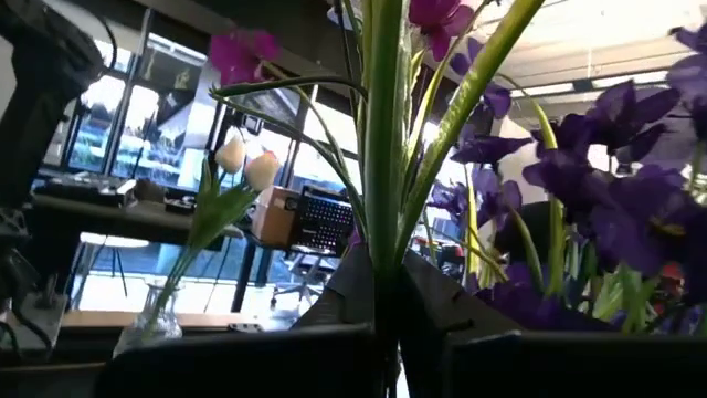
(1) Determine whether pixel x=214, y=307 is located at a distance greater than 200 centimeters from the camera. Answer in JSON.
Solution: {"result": true}
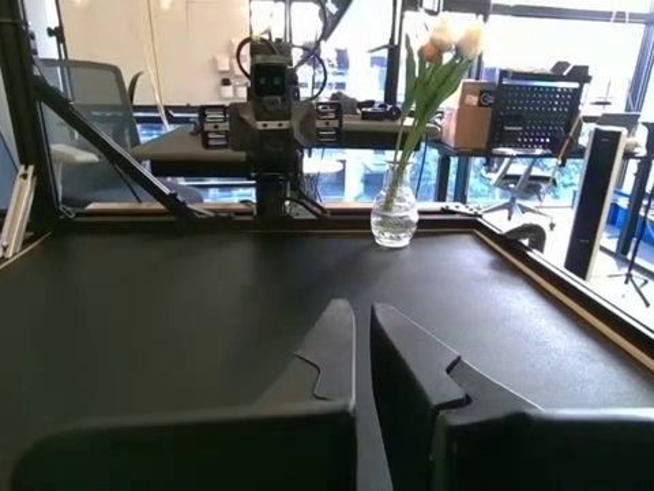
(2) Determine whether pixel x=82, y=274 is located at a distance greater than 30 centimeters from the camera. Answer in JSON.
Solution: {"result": true}
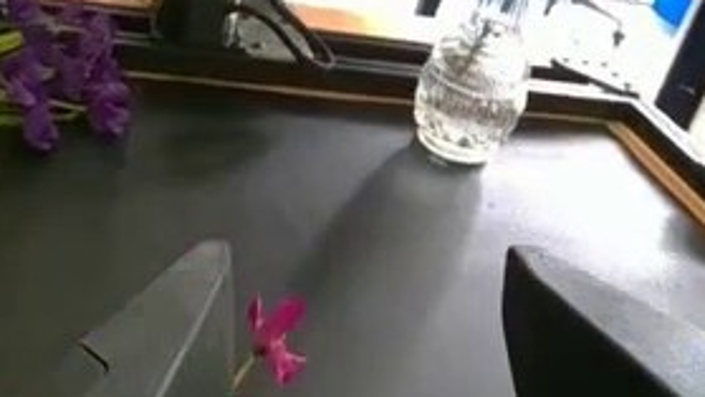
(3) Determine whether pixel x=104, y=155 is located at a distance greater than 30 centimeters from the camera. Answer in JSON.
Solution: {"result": true}
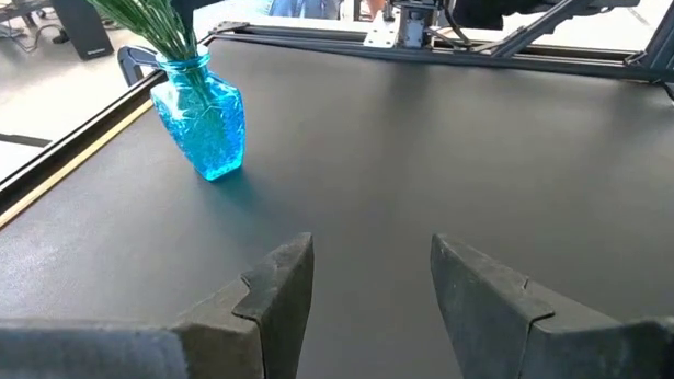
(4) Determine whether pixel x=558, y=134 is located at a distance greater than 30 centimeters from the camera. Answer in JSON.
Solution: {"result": true}
